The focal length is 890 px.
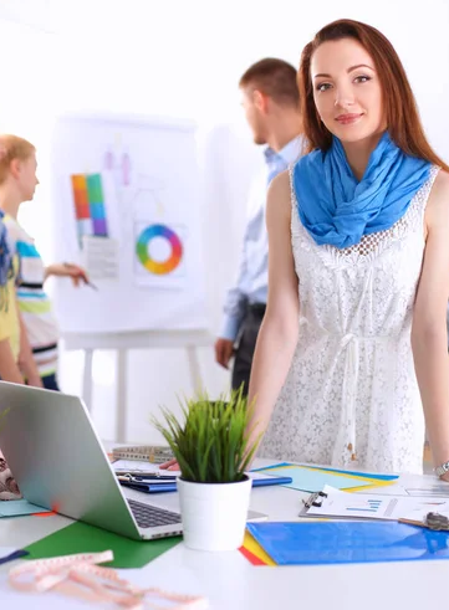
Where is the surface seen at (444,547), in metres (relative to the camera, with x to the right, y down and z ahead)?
(0.26, 0.29, 1.06)

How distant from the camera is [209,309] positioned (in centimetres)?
507

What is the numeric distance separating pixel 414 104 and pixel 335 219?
282mm

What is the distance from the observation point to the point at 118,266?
4.29 meters

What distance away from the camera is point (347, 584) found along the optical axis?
0.93m

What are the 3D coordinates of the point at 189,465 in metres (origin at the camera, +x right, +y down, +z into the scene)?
(-0.04, 0.18, 1.02)

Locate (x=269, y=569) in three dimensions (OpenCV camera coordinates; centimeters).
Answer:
(5, 29, 97)

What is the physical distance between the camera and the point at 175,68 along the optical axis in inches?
198

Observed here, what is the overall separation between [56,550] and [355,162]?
3.81ft

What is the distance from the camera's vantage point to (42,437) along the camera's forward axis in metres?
1.11

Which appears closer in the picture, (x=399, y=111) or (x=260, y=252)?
(x=399, y=111)

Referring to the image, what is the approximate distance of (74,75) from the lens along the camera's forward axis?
4824mm

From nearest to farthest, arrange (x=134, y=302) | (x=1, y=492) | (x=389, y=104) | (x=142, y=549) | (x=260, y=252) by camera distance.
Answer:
(x=142, y=549)
(x=1, y=492)
(x=389, y=104)
(x=260, y=252)
(x=134, y=302)

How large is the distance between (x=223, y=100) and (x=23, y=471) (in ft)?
13.5

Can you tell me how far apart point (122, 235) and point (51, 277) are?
501mm

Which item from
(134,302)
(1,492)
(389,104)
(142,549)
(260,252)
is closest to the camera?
(142,549)

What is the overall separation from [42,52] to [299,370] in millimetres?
3126

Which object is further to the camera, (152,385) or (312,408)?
(152,385)

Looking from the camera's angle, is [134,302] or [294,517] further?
[134,302]

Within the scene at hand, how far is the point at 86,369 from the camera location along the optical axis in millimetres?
4177

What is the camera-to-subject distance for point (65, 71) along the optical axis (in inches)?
188

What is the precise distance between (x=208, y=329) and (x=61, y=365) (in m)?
0.87

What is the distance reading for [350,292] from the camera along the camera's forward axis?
1828 millimetres
